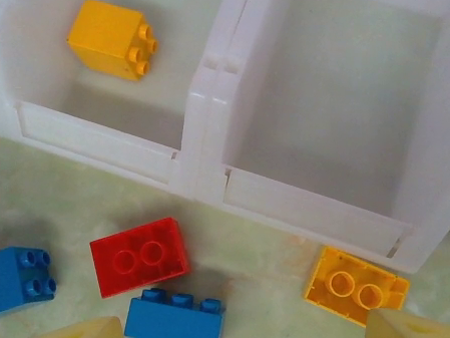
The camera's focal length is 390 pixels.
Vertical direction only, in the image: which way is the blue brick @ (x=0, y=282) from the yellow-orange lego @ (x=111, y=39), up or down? Down.
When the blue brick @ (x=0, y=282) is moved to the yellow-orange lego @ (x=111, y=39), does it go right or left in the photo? Right.
